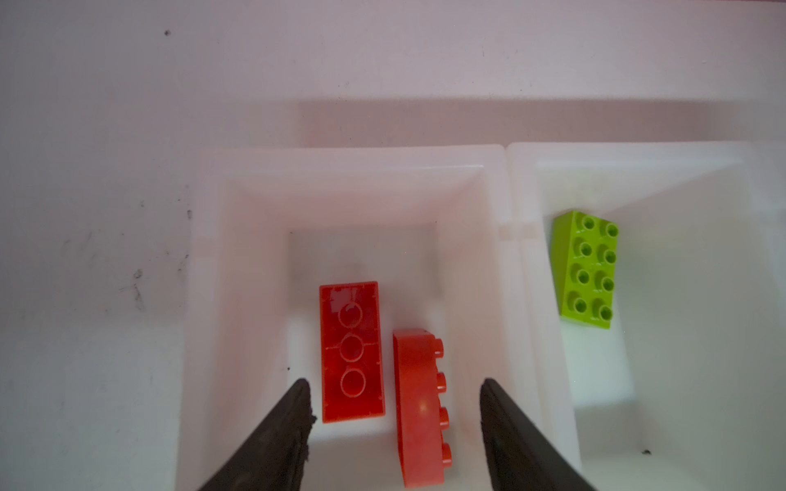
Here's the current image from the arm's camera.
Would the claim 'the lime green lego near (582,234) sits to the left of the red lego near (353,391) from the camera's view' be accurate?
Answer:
no
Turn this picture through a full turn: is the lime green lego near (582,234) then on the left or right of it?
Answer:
right
